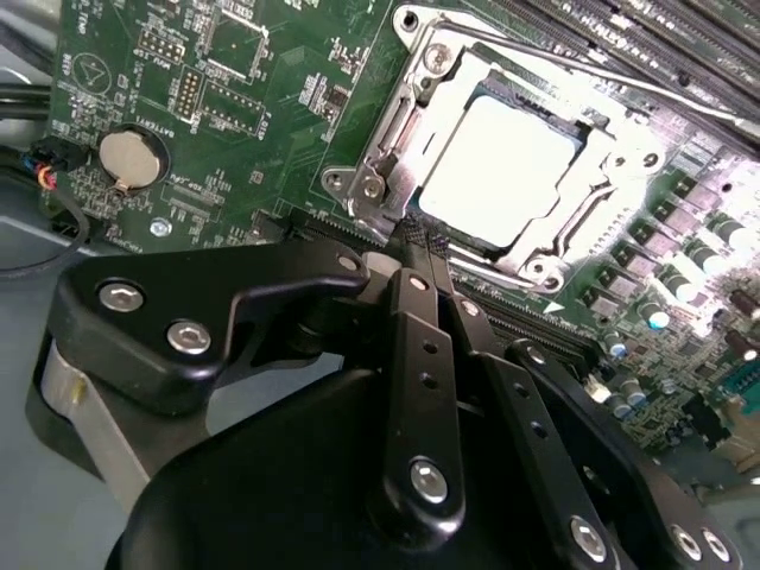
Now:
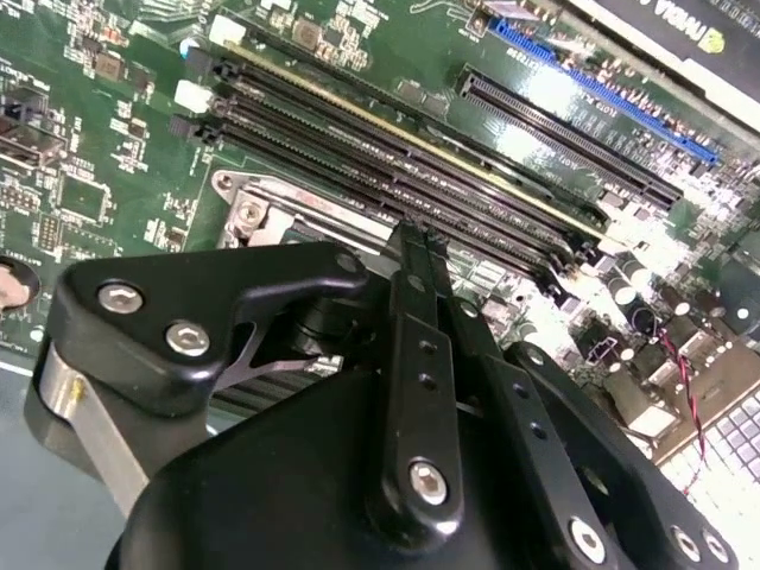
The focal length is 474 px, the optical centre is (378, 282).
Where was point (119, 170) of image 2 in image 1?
[284, 5]
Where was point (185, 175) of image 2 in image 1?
[362, 12]
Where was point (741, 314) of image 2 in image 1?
out of view
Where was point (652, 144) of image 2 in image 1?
out of view
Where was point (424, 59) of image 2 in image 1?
out of view
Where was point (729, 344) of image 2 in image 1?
out of view
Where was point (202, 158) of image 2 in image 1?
out of view
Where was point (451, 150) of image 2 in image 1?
out of view
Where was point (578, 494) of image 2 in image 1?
on the gripper
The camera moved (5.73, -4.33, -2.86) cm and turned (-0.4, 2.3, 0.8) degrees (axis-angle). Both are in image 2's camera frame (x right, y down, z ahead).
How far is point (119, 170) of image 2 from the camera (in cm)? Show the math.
Same point in image 1: (284, 5)
Lens distortion: small
With the camera's turn undone = (284, 5) rotated by (0.4, -2.3, -0.8) degrees = (260, 0)
Parallax in y = 0 - 170 = -170 px
Pixels from centre = 0 - 282 = -282 px
Depth = (focal length · move down - pixels from centre · move ahead) / parallax = (474 · (-4.33) - (-282) · (-2.86)) / (-170) = (-2052.42 - 806.52) / (-170) = -2858.94 / (-170) = 16.8 cm
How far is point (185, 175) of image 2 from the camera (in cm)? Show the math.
Same point in image 1: (362, 12)
Lens distortion: small
With the camera's turn undone = (362, 12) rotated by (0.4, -2.3, -0.8) degrees = (339, 7)
Parallax in y = 7 - 175 = -168 px
Pixels from centre = 7 - 282 = -275 px
Depth = (focal length · move down - pixels from centre · move ahead) / parallax = (474 · (-4.33) - (-275) · (-2.86)) / (-168) = (-2052.42 - 786.5) / (-168) = -2838.92 / (-168) = 16.9 cm
